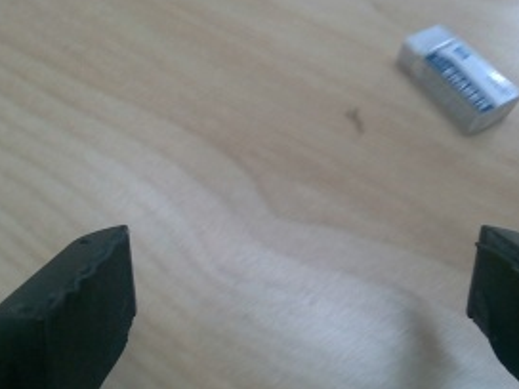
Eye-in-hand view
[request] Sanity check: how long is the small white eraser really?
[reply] 4.4 cm
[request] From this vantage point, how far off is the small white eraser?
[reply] 14.0 cm
